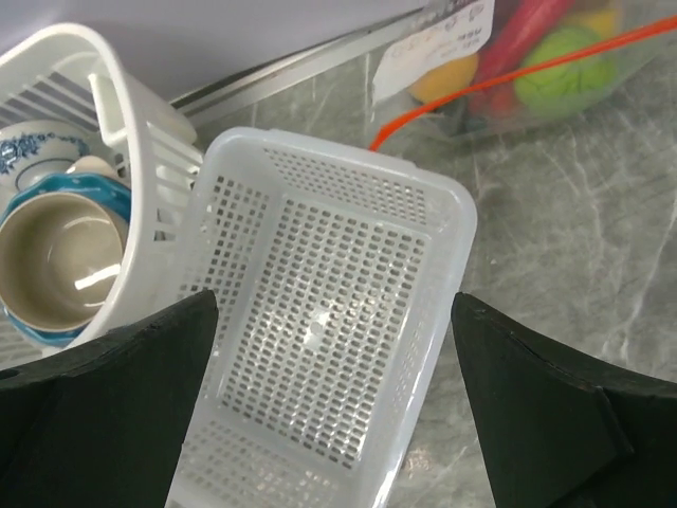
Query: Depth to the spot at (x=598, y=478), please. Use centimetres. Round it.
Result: approximately 7 cm
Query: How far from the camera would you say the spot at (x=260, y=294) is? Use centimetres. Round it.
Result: approximately 49 cm
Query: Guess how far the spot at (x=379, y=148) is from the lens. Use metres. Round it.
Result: approximately 0.46 m
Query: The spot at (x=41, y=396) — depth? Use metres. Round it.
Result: approximately 0.07 m
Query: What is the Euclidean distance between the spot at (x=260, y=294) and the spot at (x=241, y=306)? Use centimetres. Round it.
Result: approximately 3 cm
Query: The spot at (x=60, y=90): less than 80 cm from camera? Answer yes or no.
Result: yes
